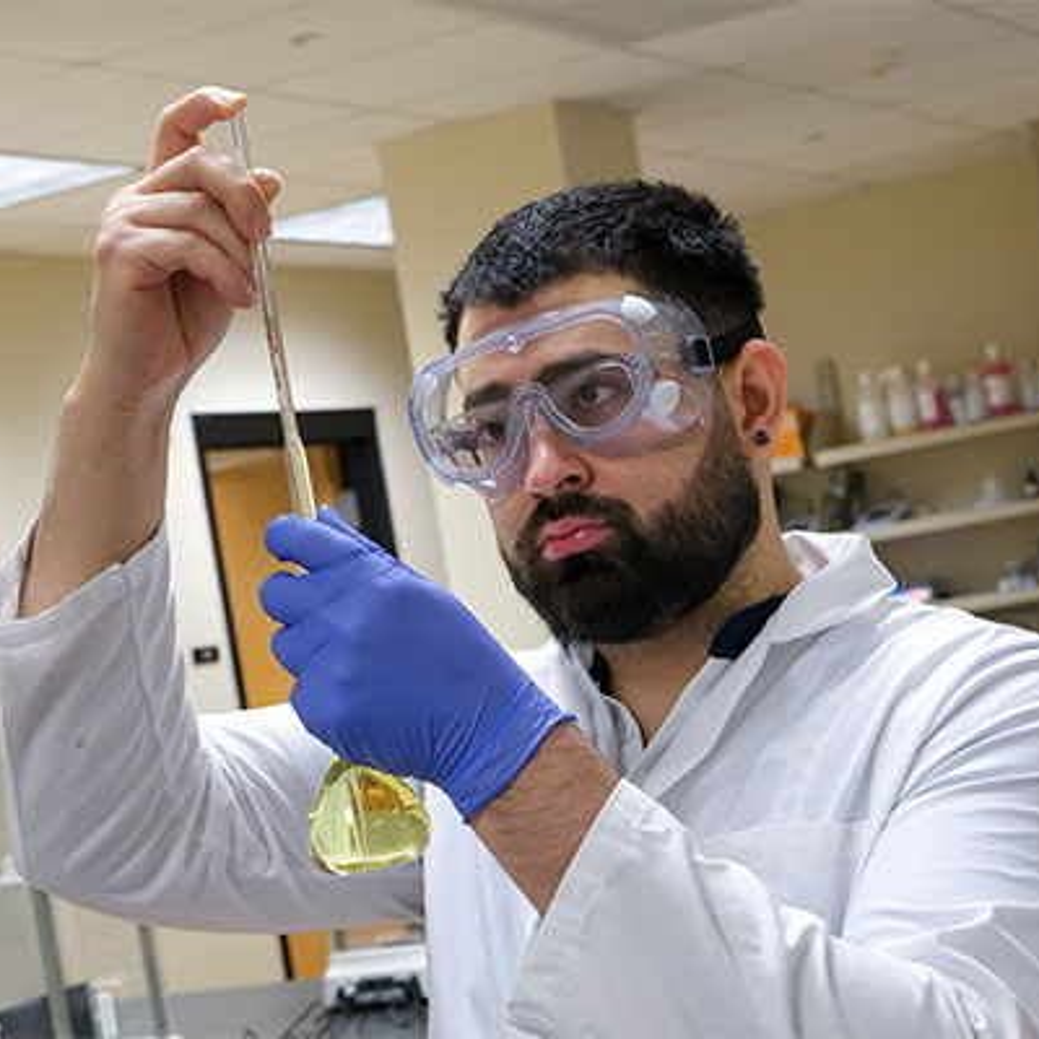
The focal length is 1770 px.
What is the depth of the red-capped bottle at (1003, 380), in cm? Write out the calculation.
Edges: (991, 343), (1006, 416)
True span ≈ 32.5 cm
Apparent span = √((1006 − 991)² + (416 − 343)²) = 75 px
Distance from the camera = focal length × true span ÷ apparent span = 1770 × 32.5 ÷ 75 = 767.0 cm
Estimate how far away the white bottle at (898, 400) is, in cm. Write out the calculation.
Edges: (894, 364), (905, 434)
True span ≈ 32.0 cm
Apparent span = √((905 − 894)² + (434 − 364)²) = 71 px
Distance from the camera = focal length × true span ÷ apparent span = 1770 × 32.0 ÷ 71 = 797.7 cm
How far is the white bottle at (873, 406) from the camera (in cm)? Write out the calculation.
Edges: (862, 371), (875, 440)
True span ≈ 32.3 cm
Apparent span = √((875 − 862)² + (440 − 371)²) = 70 px
Distance from the camera = focal length × true span ÷ apparent span = 1770 × 32.3 ÷ 70 = 816.7 cm
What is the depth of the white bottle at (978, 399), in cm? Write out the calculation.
Edges: (973, 371), (978, 421)
True span ≈ 22.2 cm
Apparent span = √((978 − 973)² + (421 − 371)²) = 50 px
Distance from the camera = focal length × true span ÷ apparent span = 1770 × 22.2 ÷ 50 = 785.9 cm
